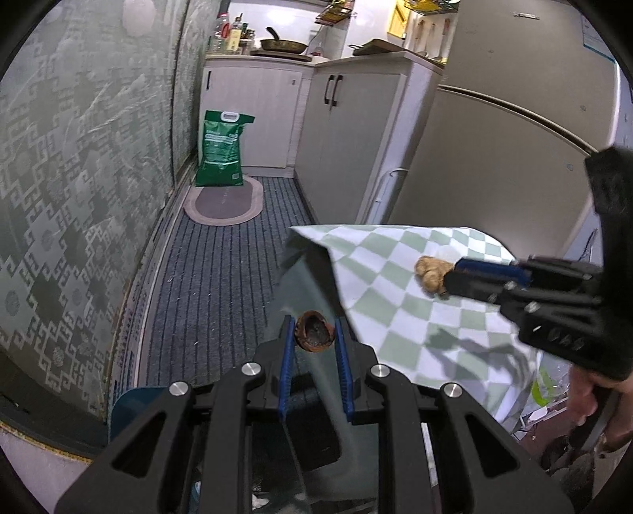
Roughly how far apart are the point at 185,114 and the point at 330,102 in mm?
723

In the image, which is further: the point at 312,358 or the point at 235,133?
the point at 235,133

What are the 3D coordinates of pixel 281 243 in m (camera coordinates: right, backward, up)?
(-0.127, -0.937, 0.072)

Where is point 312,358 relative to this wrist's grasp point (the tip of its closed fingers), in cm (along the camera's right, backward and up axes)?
(-0.1, -7.6, -5.2)

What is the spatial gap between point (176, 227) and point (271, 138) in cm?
74.4

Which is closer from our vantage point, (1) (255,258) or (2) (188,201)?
(1) (255,258)

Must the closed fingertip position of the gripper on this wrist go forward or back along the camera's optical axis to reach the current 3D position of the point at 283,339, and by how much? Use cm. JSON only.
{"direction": "back", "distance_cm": 3.2}

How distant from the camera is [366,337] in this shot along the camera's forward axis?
0.139 metres

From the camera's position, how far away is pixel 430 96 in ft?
1.401

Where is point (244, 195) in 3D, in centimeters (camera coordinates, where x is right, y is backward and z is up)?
(-35.4, -116.3, 33.6)

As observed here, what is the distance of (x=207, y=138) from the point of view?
104.7 cm

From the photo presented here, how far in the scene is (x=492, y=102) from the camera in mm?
264

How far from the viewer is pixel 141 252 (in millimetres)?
557

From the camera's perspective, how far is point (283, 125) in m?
1.194

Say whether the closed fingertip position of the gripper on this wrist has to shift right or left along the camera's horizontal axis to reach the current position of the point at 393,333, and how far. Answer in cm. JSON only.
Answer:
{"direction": "right", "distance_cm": 5.3}

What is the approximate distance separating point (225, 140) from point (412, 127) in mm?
969

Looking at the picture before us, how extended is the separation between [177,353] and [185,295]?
7.75 inches

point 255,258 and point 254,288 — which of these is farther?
point 255,258

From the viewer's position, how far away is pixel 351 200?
27.55 inches

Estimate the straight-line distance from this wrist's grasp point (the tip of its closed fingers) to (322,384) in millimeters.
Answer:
94

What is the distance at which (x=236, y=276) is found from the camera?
29.88 inches

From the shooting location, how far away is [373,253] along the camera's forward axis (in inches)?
8.61

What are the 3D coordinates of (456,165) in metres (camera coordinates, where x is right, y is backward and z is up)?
(0.276, -0.384, 0.188)

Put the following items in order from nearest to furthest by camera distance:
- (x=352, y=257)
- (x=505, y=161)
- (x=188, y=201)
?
(x=352, y=257)
(x=505, y=161)
(x=188, y=201)

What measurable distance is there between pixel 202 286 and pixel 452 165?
73.9 centimetres

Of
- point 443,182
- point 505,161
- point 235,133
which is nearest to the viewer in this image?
point 505,161

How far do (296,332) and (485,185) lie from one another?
15.86 inches
